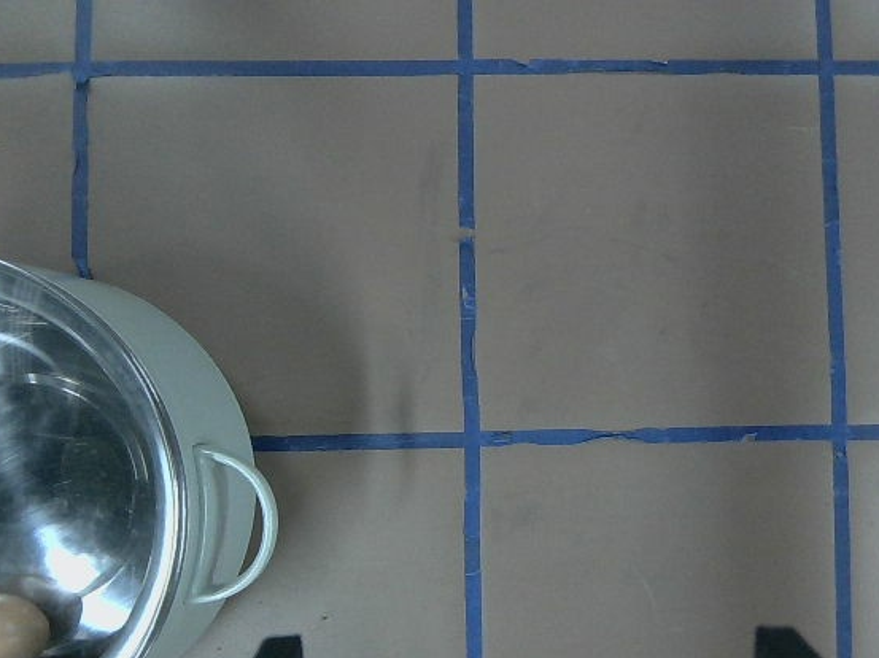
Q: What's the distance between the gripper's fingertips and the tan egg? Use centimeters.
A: Approximately 34.4 cm.
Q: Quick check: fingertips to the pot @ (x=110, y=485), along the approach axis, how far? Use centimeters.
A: 25.3 cm along the approach axis.
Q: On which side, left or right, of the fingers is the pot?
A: left
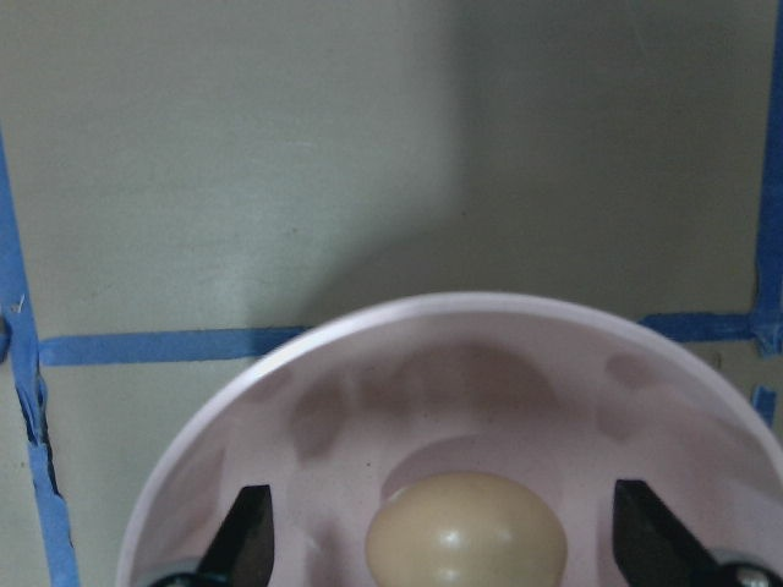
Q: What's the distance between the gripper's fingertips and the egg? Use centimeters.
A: Approximately 1.0 cm.
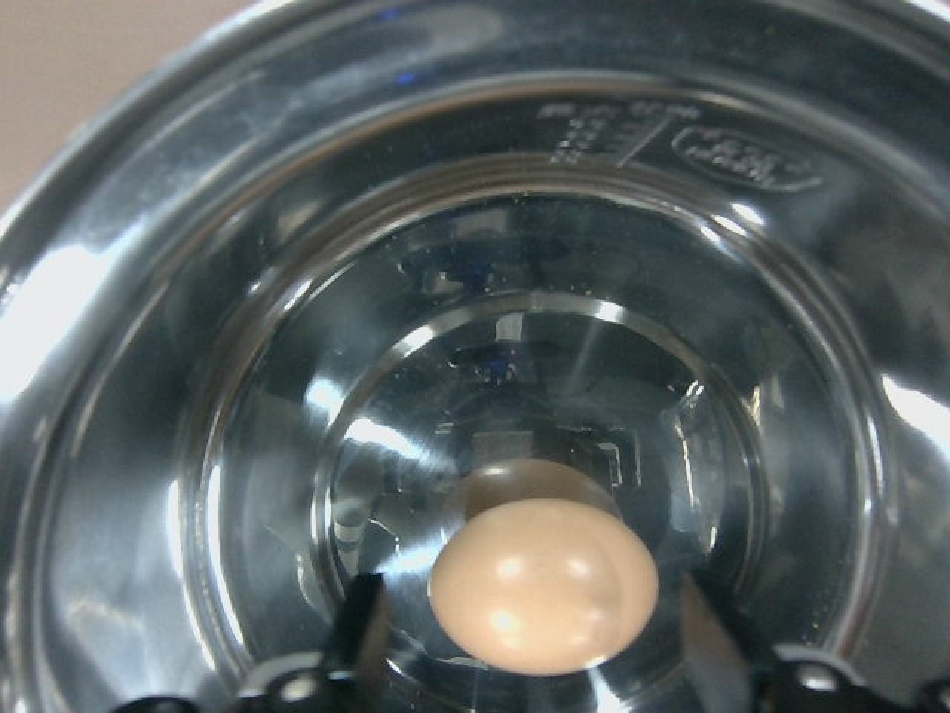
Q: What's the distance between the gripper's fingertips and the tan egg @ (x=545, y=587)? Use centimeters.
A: Approximately 1.1 cm.
